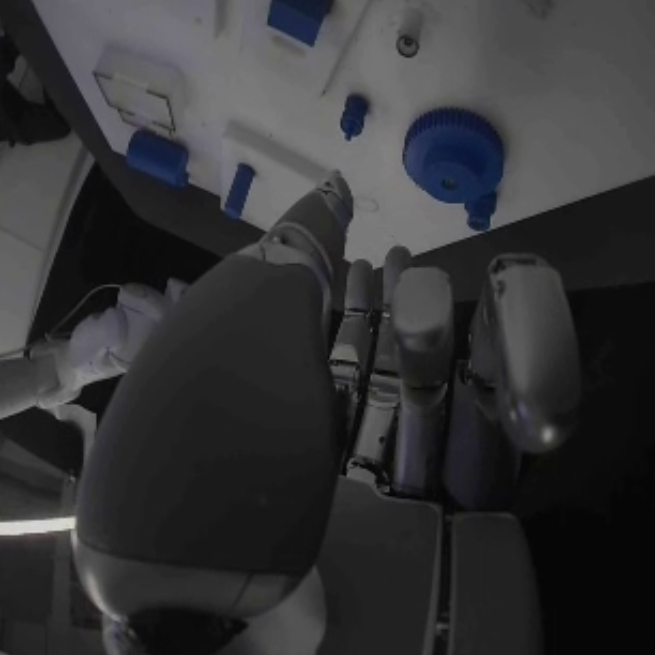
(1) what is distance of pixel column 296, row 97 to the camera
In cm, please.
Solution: Close to 16.1 centimeters.
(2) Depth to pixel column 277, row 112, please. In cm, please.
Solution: Depth: 17.9 centimeters.
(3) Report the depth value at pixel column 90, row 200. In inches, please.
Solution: Depth: 50.8 inches.
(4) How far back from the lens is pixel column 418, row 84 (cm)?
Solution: Somewhere near 12.8 centimeters.
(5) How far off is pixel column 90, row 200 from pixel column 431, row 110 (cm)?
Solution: I get 191.3 centimeters.
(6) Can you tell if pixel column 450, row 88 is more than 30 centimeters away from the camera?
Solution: No.
